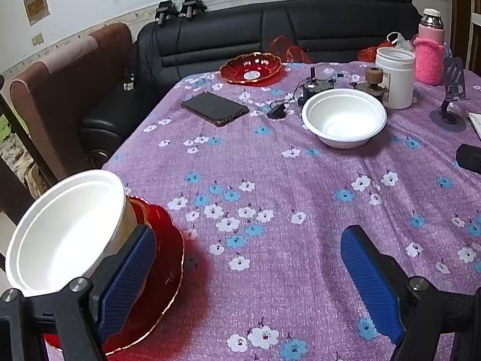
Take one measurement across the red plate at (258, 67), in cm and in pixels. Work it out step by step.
Actual size ≈ 16.4 cm
Edge pixels: (220, 74), (281, 63)
Size in the image = √((281 - 220)² + (74 - 63)²) = 62 px
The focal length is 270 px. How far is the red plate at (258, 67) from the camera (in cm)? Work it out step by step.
Distance = focal length · actual size / size in the image = 270 · 16.4 / 62 = 71.4 cm
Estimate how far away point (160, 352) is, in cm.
19.1
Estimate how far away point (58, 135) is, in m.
1.115
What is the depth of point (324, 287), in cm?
23.2
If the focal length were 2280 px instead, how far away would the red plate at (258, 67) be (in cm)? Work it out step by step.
Distance = focal length · actual size / size in the image = 2280 · 16.4 / 62 = 603.1 cm
